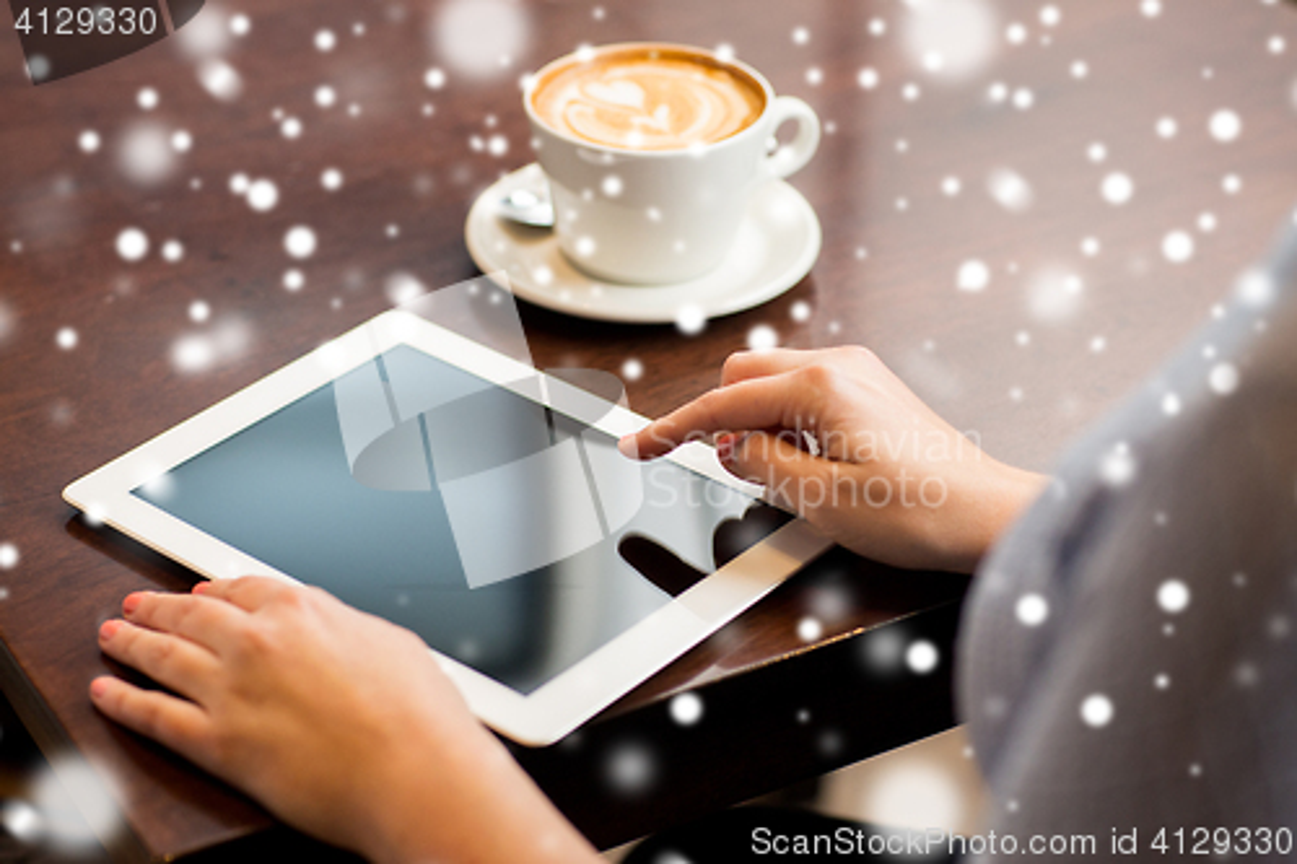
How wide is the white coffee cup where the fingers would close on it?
Around 10.8cm across.
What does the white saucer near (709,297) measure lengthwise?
Roughly 15.7cm at its longest.
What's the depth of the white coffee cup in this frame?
75.9cm, roughly.
